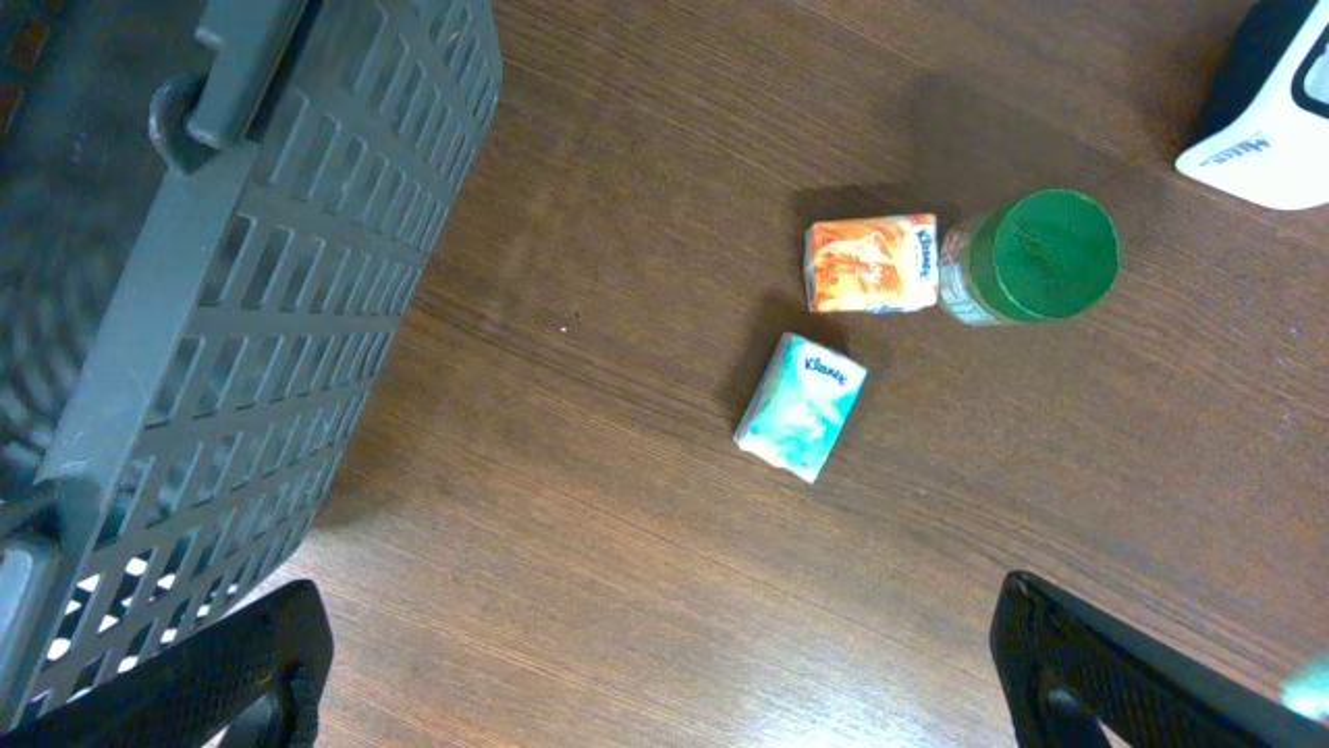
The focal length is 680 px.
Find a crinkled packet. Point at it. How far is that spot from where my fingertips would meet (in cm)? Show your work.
Where the fingertips would meet: pixel (660, 614), depth ≈ 9.5 cm
Crinkled packet: pixel (796, 416), depth ≈ 39.2 cm
Ahead = object depth − fingertip depth = 39.2 − 9.5 = 29.7 cm
Right of the fingertips ≈ 7.6 cm
Down from the fingertips ≈ -1.0 cm
Distance = √(ahead² + right² + down²) = √(29.7² + 7.6² + (-1.0)²) = 30.7 cm
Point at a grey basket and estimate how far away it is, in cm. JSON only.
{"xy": [181, 418], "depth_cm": 19.6}
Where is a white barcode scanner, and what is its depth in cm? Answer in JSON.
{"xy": [1257, 156], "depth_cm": 38.3}
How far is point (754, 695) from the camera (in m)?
0.429
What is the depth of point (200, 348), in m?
0.190
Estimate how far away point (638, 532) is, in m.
0.423
